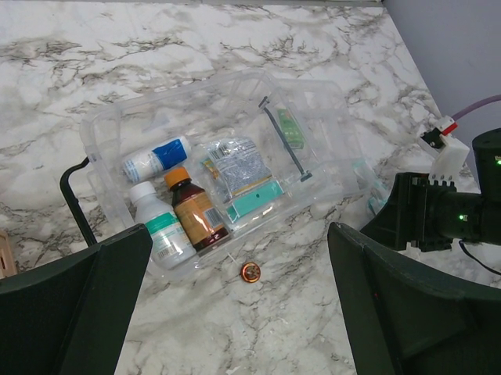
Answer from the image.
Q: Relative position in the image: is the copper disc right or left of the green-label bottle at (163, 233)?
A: Right.
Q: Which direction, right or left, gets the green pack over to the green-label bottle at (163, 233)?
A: Left.
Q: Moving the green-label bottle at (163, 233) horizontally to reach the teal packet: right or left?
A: Right.
